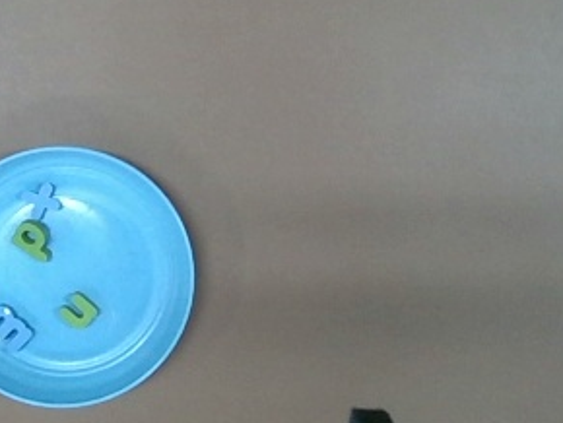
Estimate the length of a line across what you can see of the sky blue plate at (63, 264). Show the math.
Actual span ≈ 19.7 cm
Edges: (61, 148), (61, 406)
Span in the image = 406 - 148 = 258 px
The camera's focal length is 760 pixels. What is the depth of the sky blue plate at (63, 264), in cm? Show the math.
Depth = focal length · actual span / span in the image = 760 · 19.7 / 258 = 58.0 cm
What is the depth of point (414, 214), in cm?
59.9
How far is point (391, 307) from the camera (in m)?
0.60
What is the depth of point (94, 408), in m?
0.60
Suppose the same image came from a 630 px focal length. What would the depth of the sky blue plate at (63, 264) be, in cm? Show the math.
Depth = focal length · actual span / span in the image = 630 · 19.7 / 258 = 48.1 cm
